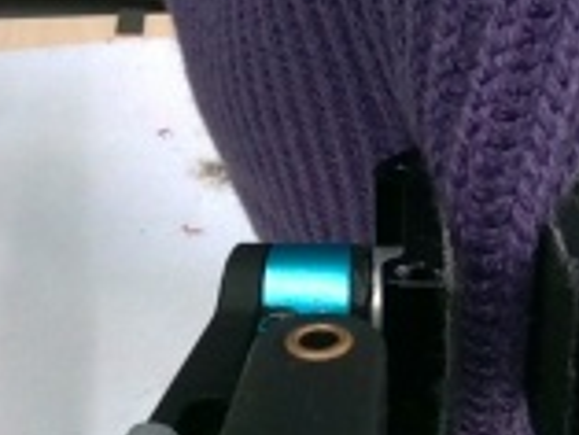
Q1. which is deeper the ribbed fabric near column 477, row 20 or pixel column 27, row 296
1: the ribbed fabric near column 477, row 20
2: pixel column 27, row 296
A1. 2

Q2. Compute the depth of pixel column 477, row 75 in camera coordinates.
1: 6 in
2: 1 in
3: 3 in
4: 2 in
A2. 3

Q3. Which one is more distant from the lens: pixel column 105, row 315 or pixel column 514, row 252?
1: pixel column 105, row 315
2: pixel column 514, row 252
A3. 1

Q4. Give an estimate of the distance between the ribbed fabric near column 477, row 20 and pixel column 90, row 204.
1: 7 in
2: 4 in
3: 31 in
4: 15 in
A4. 4

